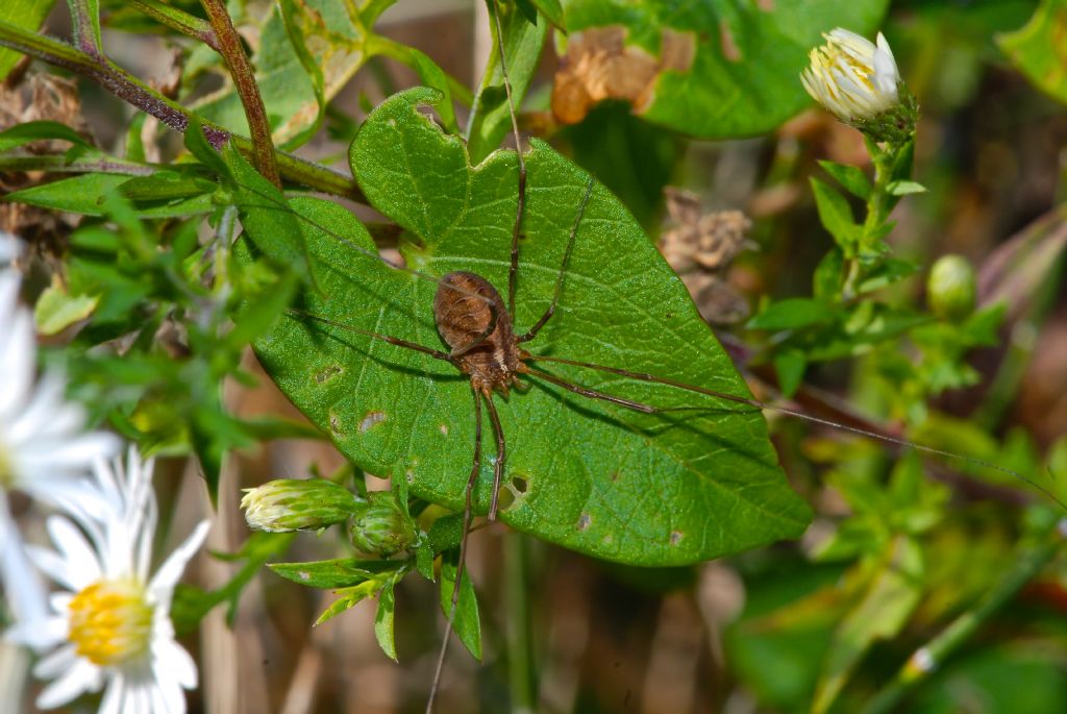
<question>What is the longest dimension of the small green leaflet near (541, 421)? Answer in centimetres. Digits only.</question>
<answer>3.6</answer>
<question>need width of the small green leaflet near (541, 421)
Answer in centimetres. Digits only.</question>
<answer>2.1</answer>
